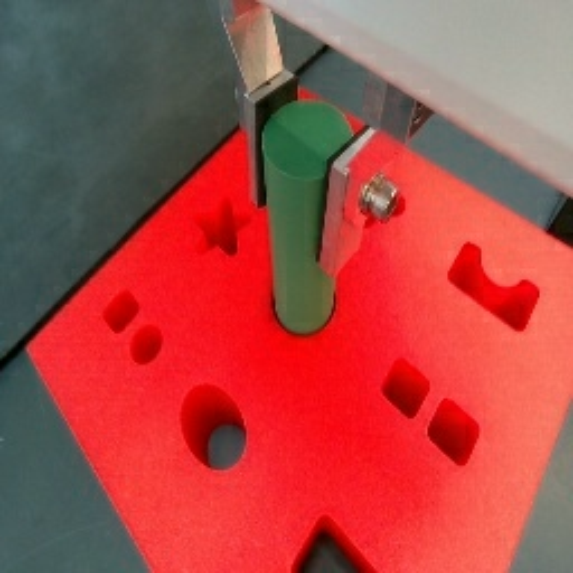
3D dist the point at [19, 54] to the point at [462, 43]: 28.8 cm.
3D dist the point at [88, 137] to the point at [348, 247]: 22.6 cm.
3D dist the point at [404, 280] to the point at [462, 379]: 4.8 cm.
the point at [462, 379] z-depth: 16.6 cm.
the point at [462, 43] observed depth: 6.4 cm.
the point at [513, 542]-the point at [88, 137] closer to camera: The point at [513, 542].
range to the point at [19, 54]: 23.8 cm.
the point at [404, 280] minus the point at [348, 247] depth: 6.2 cm.
